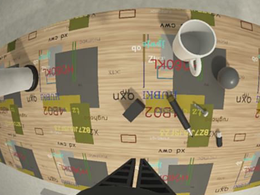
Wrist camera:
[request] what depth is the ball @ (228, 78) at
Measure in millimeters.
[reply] Around 265 mm
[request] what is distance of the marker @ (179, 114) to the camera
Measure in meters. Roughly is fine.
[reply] Around 0.33 m
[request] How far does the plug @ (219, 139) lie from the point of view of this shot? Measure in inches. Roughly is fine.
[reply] Around 13 in
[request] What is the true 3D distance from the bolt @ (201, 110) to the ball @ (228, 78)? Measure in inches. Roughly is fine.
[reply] Around 4 in
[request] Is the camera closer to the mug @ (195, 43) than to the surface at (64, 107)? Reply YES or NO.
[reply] YES
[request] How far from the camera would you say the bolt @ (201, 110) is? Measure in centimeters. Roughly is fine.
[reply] Around 33 cm
